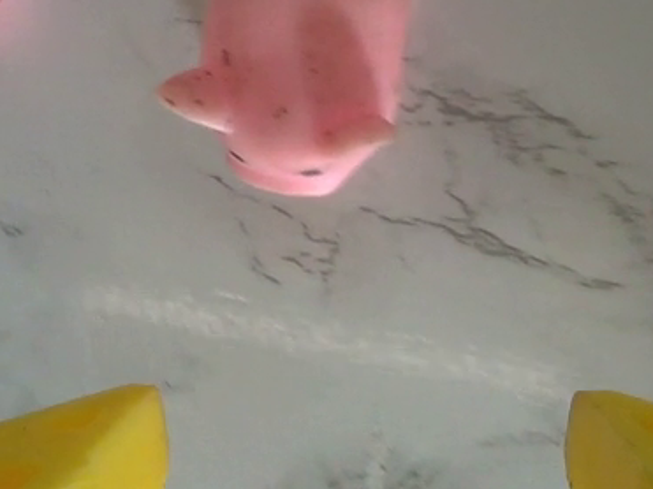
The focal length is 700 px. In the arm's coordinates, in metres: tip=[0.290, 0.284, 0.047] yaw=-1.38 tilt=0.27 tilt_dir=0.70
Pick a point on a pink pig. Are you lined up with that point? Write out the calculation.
Pink pig: at (298, 80)
Where the gripper would land: (393, 314)
Gap right in the picture ≈ -0.011 m
Gap up in the picture ≈ 0.046 m
Picture right, in the arm's axes = (cos(yaw), sin(yaw)) = (cos(-1.38), sin(-1.38)) = (0.190, -0.982)
Picture up, in the arm's axes = (-sin(yaw), cos(yaw)) = (0.982, 0.190)
Move = gap right × picture right + gap up × picture up = -0.011 × (0.190, -0.982) + 0.046 × (0.982, 0.190) = (0.043, 0.020) m
Target = tip + move = (0.290, 0.284) + (0.043, 0.020) = (0.333, 0.304) m
Distance to move = √(0.043² + 0.020²) = 0.047 m
Lined up (within 0.02 m)? 0.047 ≥ 0.02, so no
